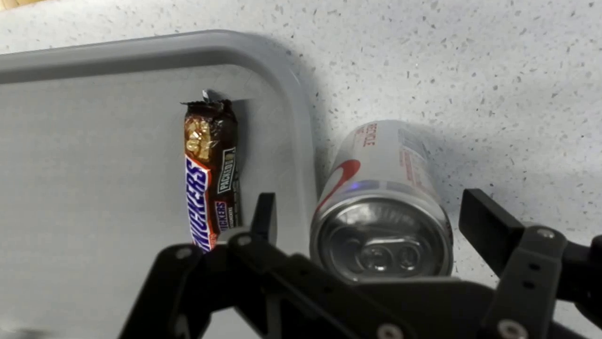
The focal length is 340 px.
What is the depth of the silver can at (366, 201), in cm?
13.6
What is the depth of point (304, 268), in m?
0.092
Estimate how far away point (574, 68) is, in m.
0.185
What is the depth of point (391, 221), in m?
0.130
